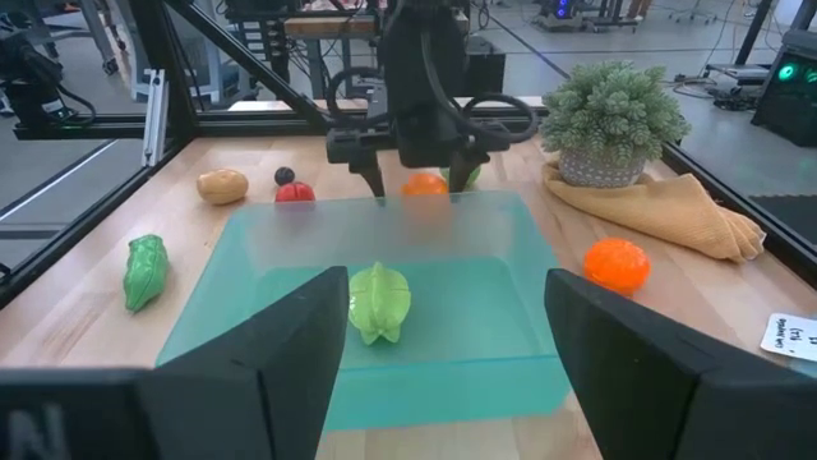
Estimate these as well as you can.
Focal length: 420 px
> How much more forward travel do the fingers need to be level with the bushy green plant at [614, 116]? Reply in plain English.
32.8 centimeters from the fingertips.
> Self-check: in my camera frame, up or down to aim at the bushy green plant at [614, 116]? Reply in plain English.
Nudge it up.
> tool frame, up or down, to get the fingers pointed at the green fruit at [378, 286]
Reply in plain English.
The gripper should go down.
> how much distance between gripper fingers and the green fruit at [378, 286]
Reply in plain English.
The green fruit at [378, 286] is 21.2 centimeters away.
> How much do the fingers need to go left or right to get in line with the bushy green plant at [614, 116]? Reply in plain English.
Approximately 19.5 centimeters right.
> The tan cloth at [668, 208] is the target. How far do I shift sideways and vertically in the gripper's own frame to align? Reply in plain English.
It's 25.9 centimeters right and 7.6 centimeters down.
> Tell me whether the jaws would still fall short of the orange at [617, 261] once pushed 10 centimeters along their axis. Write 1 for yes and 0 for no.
1
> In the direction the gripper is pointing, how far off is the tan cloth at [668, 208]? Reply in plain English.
The tan cloth at [668, 208] is 31.0 centimeters ahead.
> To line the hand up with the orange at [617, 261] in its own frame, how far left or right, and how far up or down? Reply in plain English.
Move 16.7 centimeters right and 9.5 centimeters down.
